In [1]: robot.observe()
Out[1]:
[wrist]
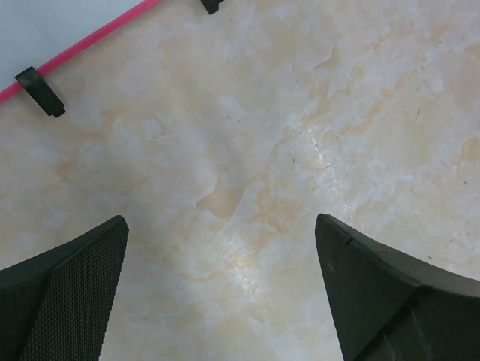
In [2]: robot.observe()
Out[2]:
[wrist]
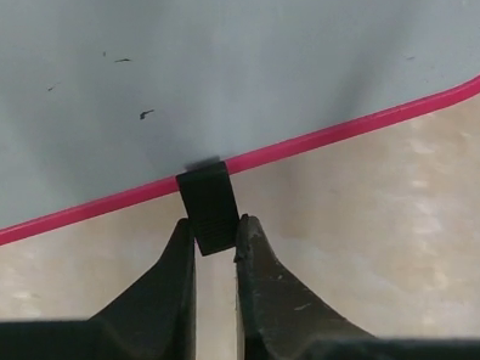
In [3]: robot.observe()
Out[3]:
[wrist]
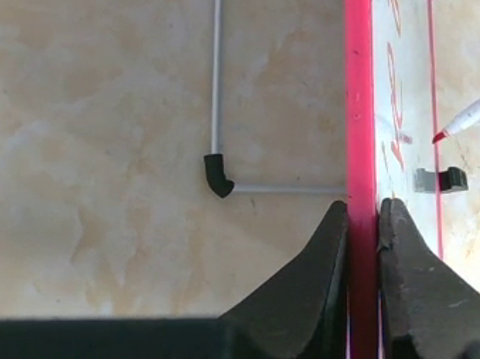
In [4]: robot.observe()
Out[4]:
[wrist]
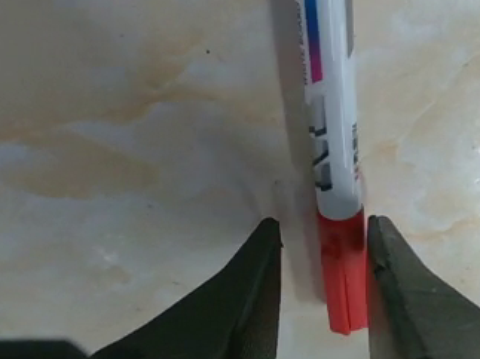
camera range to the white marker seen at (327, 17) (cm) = 11.6
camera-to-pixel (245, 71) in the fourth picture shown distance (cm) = 12.8
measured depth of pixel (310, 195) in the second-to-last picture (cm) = 38.5
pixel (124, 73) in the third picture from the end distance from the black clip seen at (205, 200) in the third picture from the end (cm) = 4.0
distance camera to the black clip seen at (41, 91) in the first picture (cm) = 20.5
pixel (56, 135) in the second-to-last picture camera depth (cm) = 33.6
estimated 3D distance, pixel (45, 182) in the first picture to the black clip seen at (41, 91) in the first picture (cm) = 7.1
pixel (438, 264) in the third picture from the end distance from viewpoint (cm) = 17.8
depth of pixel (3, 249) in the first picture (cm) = 23.6
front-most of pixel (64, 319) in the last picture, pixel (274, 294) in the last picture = pixel (274, 294) in the last picture
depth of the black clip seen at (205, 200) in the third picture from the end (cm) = 12.8
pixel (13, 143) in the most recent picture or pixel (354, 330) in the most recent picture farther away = pixel (354, 330) in the most recent picture
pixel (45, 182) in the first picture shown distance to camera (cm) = 24.0
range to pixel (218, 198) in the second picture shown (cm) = 12.8
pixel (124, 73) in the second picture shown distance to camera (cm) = 10.1
